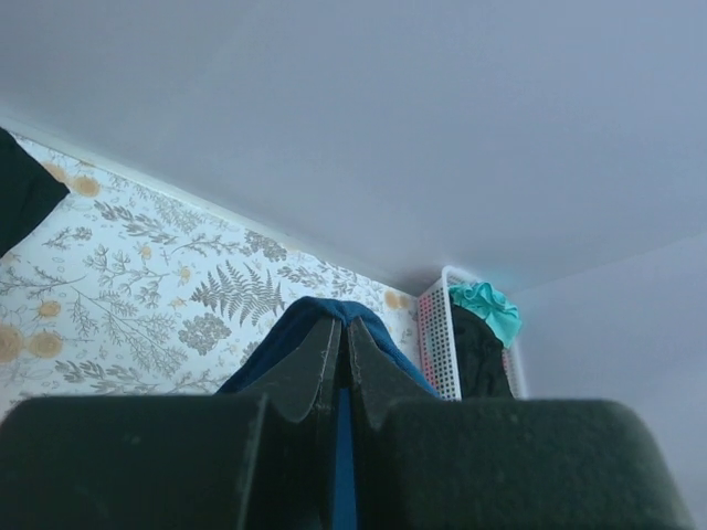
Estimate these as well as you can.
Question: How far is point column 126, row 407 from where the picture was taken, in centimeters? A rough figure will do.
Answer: approximately 3 cm

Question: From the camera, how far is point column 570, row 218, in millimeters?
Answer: approximately 745 mm

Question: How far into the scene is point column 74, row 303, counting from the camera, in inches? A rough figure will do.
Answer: approximately 19 in

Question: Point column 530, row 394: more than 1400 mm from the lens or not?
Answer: nope

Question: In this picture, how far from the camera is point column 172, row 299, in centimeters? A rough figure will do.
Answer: approximately 56 cm

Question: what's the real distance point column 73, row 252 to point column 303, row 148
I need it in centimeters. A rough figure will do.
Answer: approximately 31 cm

